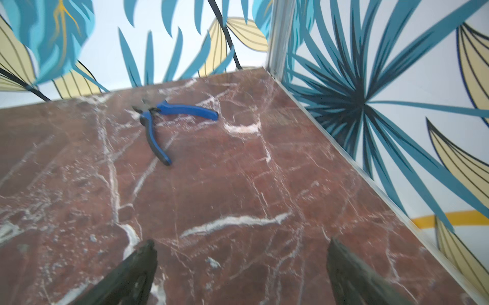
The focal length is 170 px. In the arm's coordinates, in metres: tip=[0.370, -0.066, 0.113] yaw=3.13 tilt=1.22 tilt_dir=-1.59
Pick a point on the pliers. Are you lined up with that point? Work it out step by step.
Pliers: pixel (185, 109)
Where the gripper would land if lowered vertically: (238, 280)
Offset right in the picture: about -0.101 m
Offset up in the picture: about 0.231 m
Picture right, in the arm's axes = (cos(yaw), sin(yaw)) = (cos(3.13), sin(3.13)) = (-1.000, 0.012)
Picture up, in the arm's axes = (-sin(yaw), cos(yaw)) = (-0.012, -1.000)
Move = offset right * picture right + offset up * picture up = -0.101 * (-1.000, 0.012) + 0.231 * (-0.012, -1.000) = (0.098, -0.232) m
Target = tip + move = (0.370, -0.066) + (0.098, -0.232) = (0.468, -0.298) m
Distance to move = sqrt(0.098^2 + (-0.232)^2) = 0.252 m
Lined up (within 0.02 m)? 0.252 >= 0.02, so no
